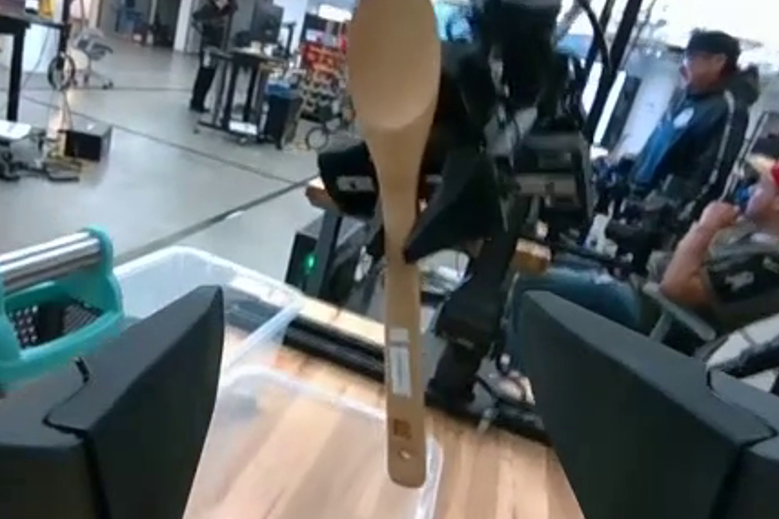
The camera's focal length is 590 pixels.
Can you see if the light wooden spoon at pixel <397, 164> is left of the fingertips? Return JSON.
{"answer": false}
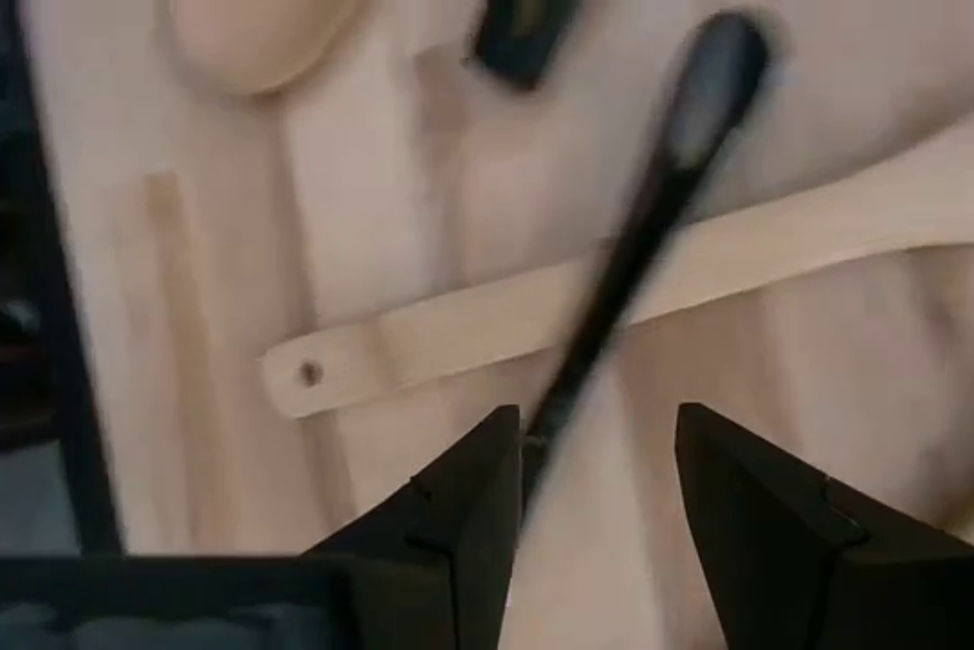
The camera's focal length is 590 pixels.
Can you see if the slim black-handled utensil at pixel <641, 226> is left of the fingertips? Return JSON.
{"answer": false}
